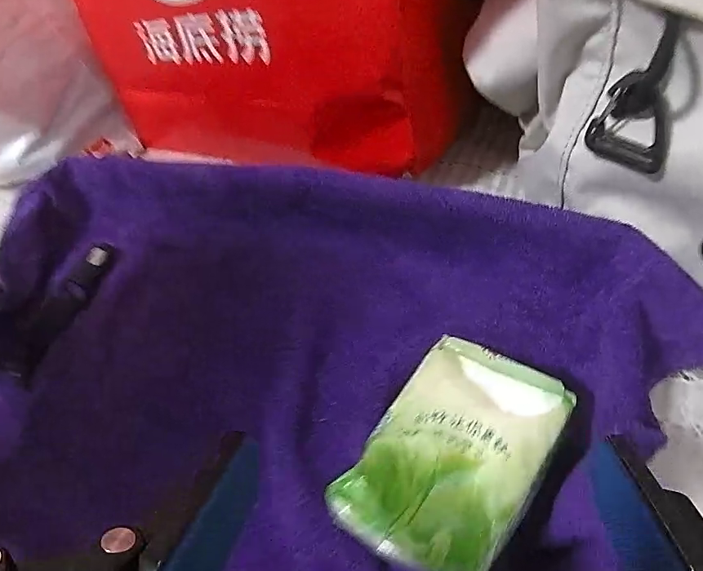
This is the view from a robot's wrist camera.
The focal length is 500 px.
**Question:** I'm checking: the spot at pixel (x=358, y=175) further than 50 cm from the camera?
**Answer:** No

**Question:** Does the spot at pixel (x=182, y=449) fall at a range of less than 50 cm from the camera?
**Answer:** Yes

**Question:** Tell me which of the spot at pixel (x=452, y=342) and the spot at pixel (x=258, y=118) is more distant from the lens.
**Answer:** The spot at pixel (x=258, y=118)

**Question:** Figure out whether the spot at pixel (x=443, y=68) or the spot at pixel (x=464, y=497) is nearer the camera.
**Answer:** The spot at pixel (x=464, y=497)

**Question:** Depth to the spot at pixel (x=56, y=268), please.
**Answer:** About 27.0 cm

